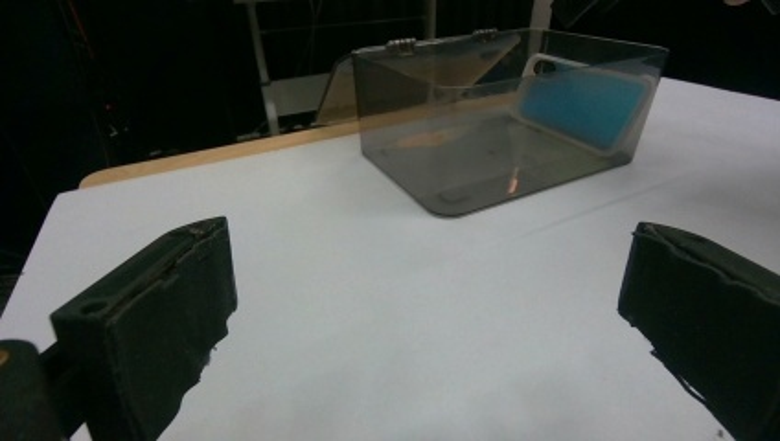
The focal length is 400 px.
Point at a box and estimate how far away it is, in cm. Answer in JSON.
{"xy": [503, 114], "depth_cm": 27.3}
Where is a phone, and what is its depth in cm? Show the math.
Location: (580, 100)
Endpoints: (568, 139), (592, 66)
Size in the image = √((592 − 568)² + (139 − 66)²) = 77 px
Real size ≈ 5.5 cm
Distance = focal length × real size ÷ size in the image = 400 × 5.5 ÷ 77 = 28.6 cm
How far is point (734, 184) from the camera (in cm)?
33.4
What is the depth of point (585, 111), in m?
0.308
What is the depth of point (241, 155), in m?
0.457
